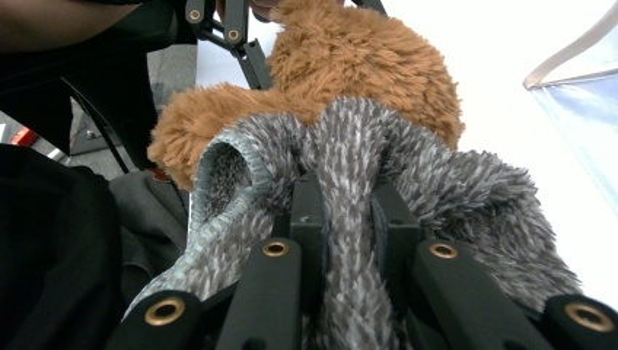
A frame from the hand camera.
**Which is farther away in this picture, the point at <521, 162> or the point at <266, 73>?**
the point at <521, 162>

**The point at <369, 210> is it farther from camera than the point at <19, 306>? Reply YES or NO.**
NO

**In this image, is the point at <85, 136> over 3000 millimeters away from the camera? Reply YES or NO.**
NO

